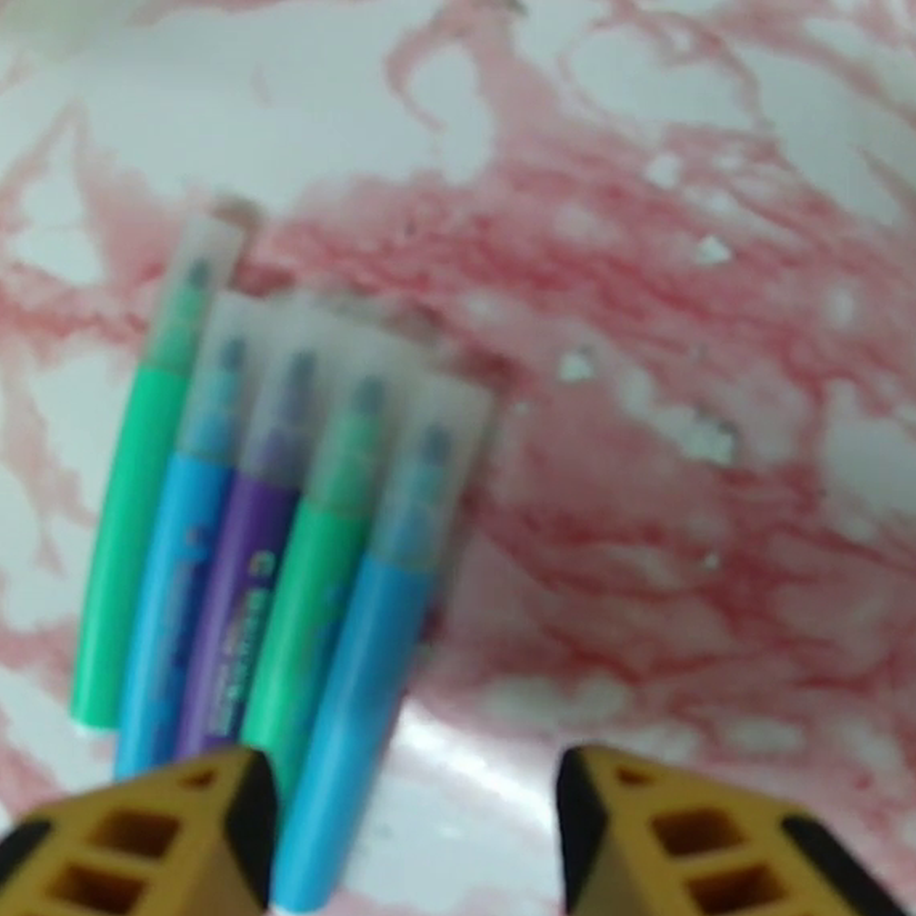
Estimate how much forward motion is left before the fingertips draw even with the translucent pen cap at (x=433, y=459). 5.4 cm
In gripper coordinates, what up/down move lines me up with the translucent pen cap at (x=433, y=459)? up by 2.6 cm
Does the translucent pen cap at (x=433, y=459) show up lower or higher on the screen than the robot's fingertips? higher
